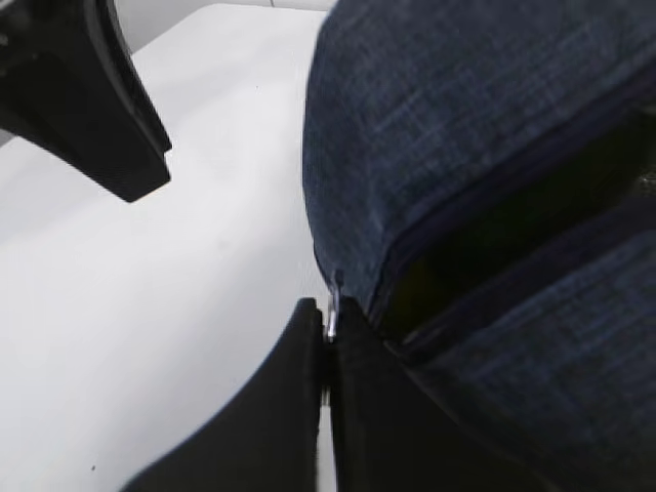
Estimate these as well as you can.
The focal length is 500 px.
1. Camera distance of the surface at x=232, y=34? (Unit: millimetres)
598 mm
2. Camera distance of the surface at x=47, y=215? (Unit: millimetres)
441 mm
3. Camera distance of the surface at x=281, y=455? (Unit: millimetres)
63 mm
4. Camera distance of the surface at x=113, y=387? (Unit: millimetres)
302 mm
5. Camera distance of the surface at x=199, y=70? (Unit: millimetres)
556 mm
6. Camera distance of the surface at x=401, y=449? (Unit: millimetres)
64 mm
